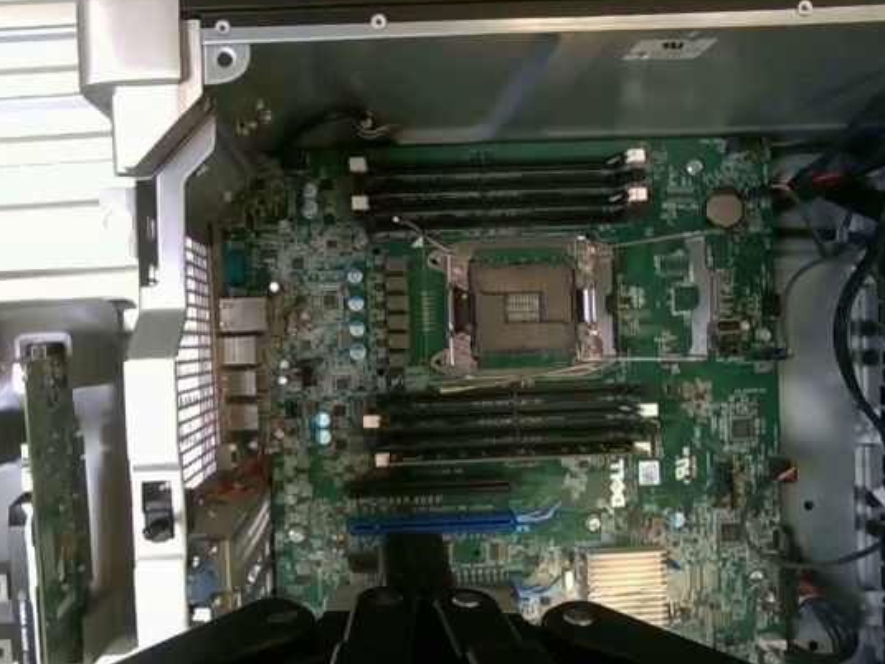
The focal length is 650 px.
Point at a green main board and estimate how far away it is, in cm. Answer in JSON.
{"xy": [717, 402], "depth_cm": 35.6}
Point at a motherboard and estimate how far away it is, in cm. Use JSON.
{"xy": [504, 349], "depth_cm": 35.4}
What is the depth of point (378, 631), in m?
0.095
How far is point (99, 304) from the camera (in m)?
0.375
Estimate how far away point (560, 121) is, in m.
0.329
